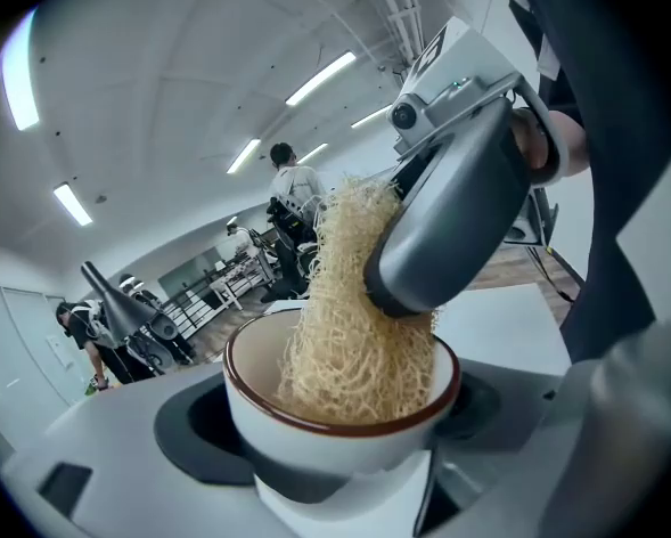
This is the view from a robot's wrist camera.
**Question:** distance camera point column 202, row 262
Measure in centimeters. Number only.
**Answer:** 407.3

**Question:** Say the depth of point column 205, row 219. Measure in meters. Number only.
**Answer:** 3.768

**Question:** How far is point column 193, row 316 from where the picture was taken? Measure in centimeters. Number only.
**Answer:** 354.0

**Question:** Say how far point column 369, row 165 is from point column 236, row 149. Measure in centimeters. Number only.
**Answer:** 399.0

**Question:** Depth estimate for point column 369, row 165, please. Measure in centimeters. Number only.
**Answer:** 513.5

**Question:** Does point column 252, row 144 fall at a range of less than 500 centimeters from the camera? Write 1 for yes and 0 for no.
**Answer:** 1

